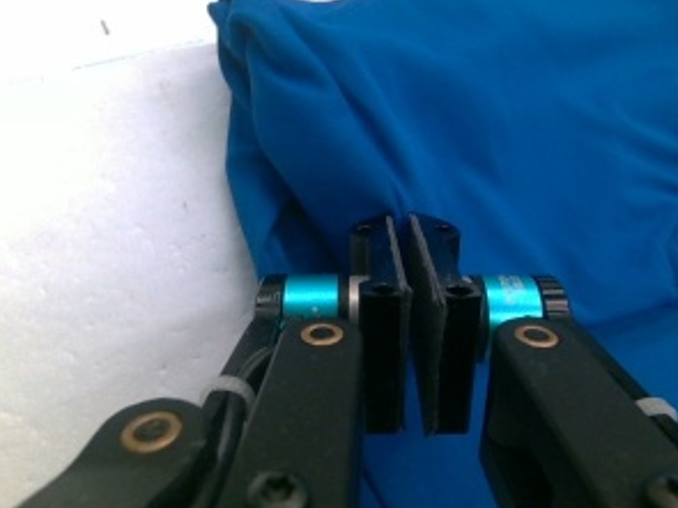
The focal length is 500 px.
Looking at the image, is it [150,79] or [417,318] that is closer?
[417,318]

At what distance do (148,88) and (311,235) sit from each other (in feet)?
0.22

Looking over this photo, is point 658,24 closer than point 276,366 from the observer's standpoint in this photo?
No

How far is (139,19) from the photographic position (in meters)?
0.14

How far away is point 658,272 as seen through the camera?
0.422ft

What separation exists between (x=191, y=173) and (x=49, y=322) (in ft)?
0.15

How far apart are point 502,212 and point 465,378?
0.181 feet

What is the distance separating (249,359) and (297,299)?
0.044 ft

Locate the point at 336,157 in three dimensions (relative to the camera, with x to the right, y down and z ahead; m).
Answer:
(0.000, -0.020, 0.102)

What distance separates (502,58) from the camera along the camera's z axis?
15.4 centimetres

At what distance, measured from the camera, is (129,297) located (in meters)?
0.11

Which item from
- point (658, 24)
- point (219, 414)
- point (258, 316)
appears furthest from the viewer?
point (658, 24)

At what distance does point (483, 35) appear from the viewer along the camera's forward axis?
0.16 metres

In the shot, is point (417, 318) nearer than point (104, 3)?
Yes

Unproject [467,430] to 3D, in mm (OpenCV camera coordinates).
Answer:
(23, 32, 89)

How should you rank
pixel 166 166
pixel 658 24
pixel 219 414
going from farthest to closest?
pixel 658 24
pixel 166 166
pixel 219 414

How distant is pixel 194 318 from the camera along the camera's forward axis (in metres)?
0.11

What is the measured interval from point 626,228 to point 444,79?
66 millimetres

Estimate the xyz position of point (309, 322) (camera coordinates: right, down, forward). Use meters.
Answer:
(-0.005, 0.011, 0.077)

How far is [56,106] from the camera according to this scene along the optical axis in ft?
0.41

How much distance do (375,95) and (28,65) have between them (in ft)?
0.29

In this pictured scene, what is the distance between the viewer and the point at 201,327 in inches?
4.29

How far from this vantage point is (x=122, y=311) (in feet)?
0.35
